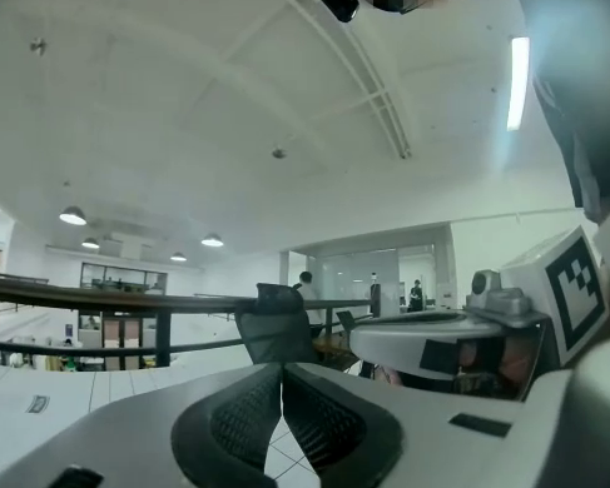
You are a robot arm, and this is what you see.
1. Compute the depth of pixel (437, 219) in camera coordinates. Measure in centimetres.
276.9 centimetres
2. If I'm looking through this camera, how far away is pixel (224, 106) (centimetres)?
232.1 centimetres
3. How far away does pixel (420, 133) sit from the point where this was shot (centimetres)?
258.1 centimetres
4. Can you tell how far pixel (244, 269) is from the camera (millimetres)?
4843 millimetres
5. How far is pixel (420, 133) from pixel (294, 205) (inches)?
106.6 inches
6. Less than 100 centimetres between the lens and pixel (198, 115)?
no
